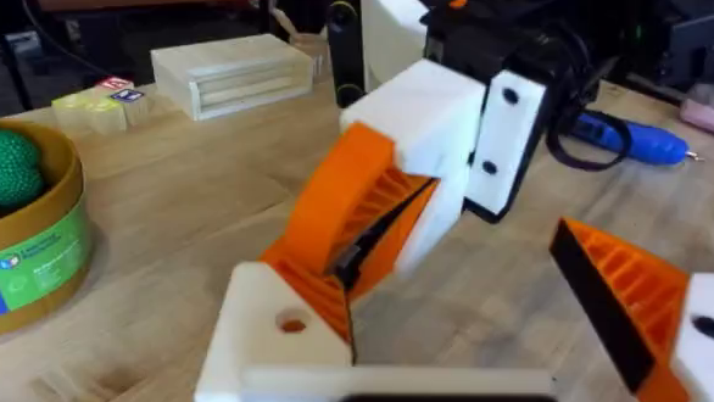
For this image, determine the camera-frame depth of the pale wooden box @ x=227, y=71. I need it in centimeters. 58 centimeters
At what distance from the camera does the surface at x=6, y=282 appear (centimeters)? 27 centimeters
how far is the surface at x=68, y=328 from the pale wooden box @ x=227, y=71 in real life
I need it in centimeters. 38 centimeters
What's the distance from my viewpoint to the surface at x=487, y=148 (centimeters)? 21 centimeters
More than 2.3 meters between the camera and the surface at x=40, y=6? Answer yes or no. no
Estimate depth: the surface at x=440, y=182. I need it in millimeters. 210 millimeters
